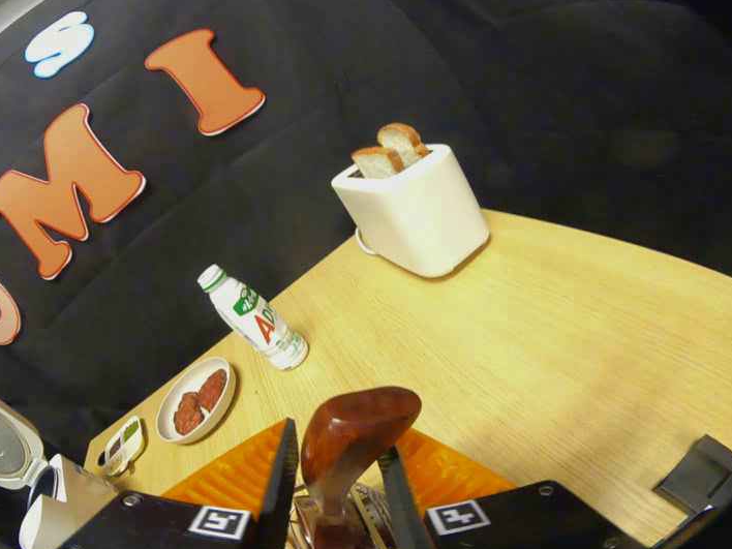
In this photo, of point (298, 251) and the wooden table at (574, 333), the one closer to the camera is the wooden table at (574, 333).
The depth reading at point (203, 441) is 0.405m.
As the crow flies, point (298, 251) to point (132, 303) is 0.425m.
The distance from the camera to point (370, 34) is 0.604m.
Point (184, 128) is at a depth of 0.550m.
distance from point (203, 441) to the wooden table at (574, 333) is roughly 0.521m
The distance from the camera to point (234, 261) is 0.693m.
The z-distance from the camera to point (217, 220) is 0.648m.
